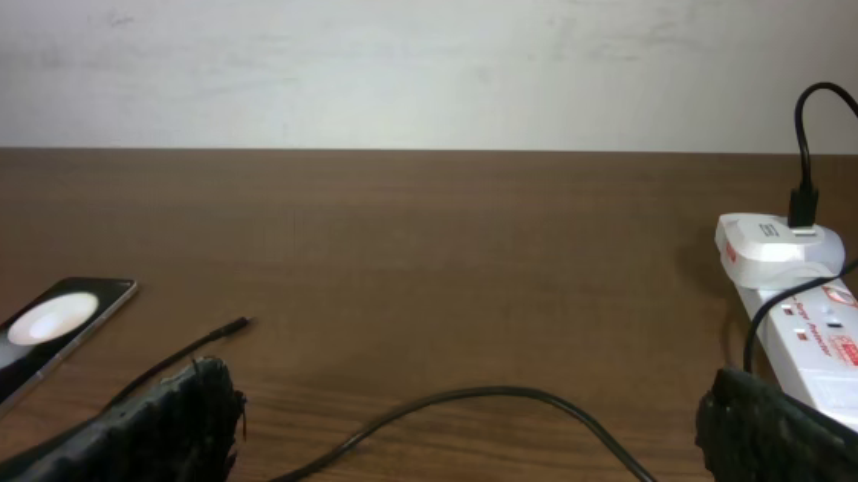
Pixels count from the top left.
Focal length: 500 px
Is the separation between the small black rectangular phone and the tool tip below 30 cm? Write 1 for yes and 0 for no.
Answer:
0
